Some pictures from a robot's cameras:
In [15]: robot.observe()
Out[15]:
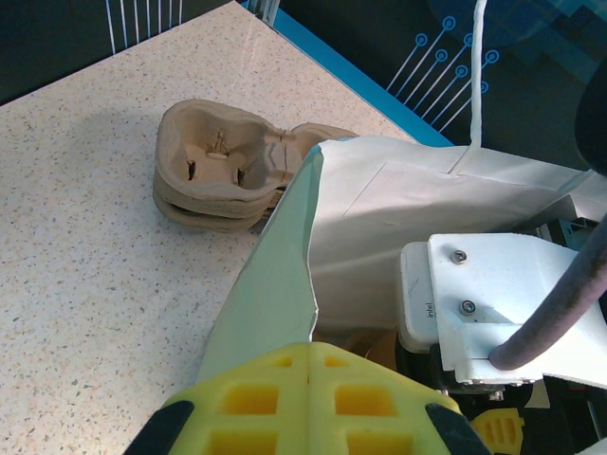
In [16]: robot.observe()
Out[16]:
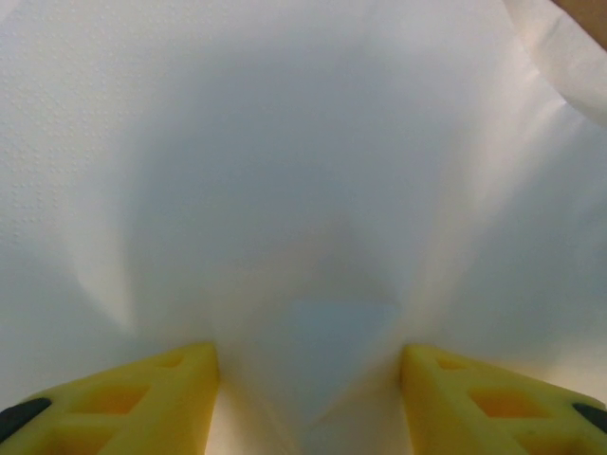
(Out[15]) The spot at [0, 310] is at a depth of 29 cm.
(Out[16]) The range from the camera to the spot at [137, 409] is 6 cm.
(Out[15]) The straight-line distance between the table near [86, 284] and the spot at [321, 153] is 28 cm.
